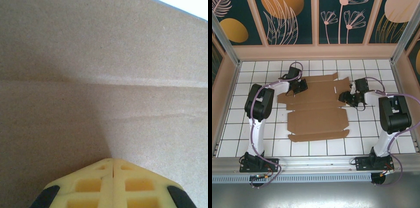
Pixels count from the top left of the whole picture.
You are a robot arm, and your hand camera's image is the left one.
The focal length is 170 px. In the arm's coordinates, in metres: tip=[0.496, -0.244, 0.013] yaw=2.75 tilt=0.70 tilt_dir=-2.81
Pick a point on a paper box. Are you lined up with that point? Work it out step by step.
Paper box: at (101, 52)
Spot straight below the gripper: (108, 165)
Gap right in the image: about -0.006 m
Gap up in the image: about 0.062 m
Image right, in the arm's axes = (cos(yaw), sin(yaw)) = (cos(2.75), sin(2.75)) = (-0.924, 0.382)
Image up, in the arm's axes = (-sin(yaw), cos(yaw)) = (-0.382, -0.924)
Move = gap right * image right + gap up * image up = -0.006 * (-0.924, 0.382) + 0.062 * (-0.382, -0.924) = (-0.018, -0.060) m
Target = tip + move = (0.496, -0.244) + (-0.018, -0.060) = (0.478, -0.304) m
Length of the move = sqrt((-0.018)^2 + (-0.060)^2) = 0.063 m
Lined up (within 0.02 m)? 0.063 >= 0.02, so no
